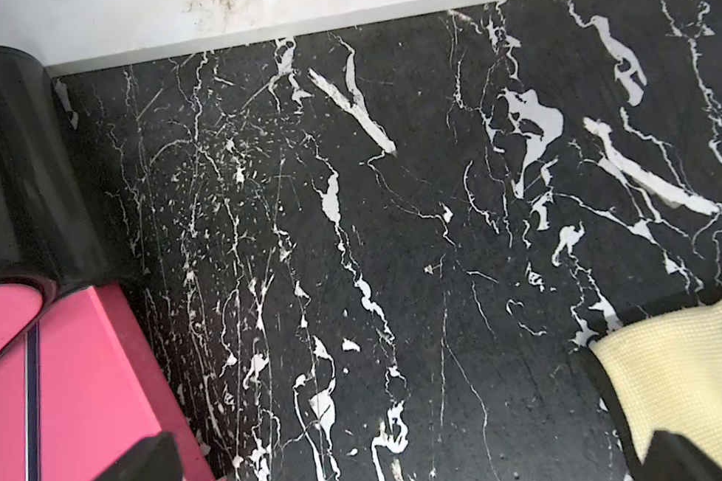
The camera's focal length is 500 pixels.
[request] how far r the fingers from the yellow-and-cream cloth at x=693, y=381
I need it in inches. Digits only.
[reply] 6.8
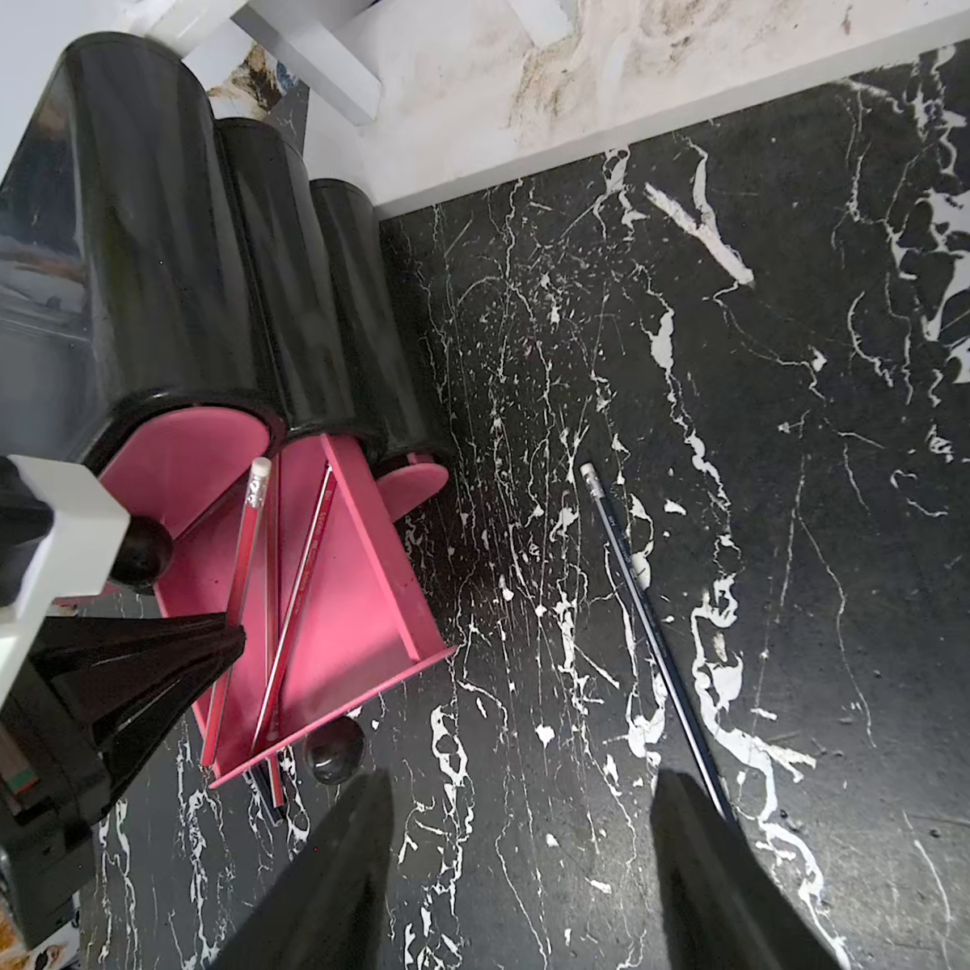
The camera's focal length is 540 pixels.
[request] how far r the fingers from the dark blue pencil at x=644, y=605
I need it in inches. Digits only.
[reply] 7.2
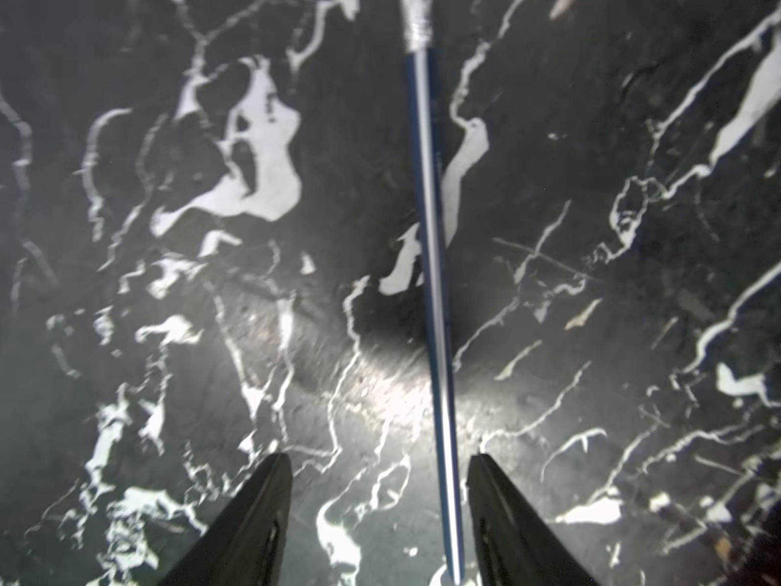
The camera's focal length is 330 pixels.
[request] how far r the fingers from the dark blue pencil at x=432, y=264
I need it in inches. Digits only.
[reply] 2.3
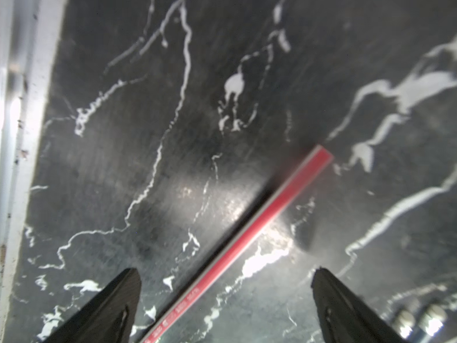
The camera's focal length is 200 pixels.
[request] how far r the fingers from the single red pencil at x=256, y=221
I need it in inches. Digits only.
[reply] 1.2
